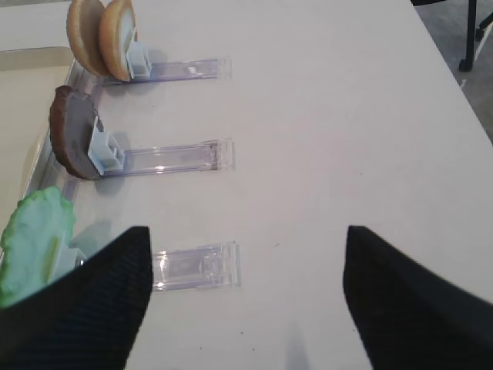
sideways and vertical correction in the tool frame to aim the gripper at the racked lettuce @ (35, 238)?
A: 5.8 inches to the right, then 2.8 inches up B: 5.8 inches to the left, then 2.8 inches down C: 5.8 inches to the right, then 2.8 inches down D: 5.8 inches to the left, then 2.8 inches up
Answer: B
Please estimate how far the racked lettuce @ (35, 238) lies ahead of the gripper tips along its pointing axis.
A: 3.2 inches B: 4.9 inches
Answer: B
